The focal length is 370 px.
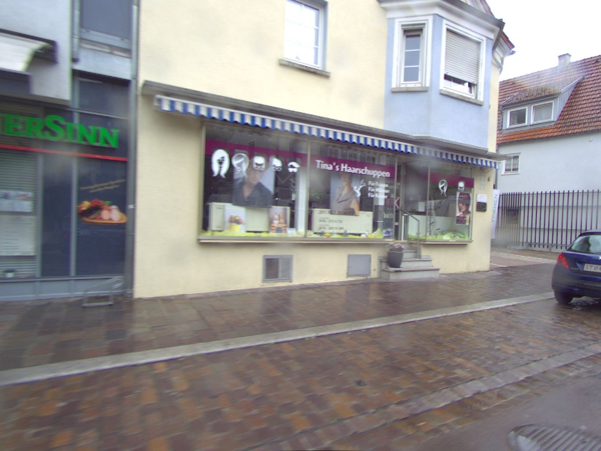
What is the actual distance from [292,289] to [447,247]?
4.91 meters

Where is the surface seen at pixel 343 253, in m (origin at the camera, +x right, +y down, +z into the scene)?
(0.99, 0.62, 8.40)

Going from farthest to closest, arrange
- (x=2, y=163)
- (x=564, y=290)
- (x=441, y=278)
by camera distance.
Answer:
(x=441, y=278)
(x=564, y=290)
(x=2, y=163)

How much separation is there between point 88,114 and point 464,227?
30.5ft

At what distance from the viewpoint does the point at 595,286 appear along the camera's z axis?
615cm

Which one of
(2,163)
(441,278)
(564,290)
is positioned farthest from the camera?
(441,278)

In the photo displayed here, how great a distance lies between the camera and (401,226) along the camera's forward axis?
9834 mm

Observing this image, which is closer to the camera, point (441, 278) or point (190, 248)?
point (190, 248)

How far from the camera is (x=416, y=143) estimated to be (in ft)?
28.7

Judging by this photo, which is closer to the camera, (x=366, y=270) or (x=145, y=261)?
(x=145, y=261)

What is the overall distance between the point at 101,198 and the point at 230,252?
7.61 feet

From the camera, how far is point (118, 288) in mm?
6637

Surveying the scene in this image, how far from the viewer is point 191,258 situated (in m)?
6.84

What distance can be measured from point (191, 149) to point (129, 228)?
1.68m

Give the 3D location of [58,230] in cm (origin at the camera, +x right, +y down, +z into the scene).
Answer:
(-391, 7, 626)

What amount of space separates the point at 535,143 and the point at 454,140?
43.8 feet

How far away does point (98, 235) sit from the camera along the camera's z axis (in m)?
6.47

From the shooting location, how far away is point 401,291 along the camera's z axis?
9.56 meters

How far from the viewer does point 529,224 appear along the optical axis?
1887 cm

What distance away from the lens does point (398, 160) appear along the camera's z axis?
1003cm

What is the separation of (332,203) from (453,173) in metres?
3.86

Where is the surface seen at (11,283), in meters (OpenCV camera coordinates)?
(-4.45, 0.87, 6.01)

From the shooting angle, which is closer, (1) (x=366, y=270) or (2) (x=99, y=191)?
(2) (x=99, y=191)
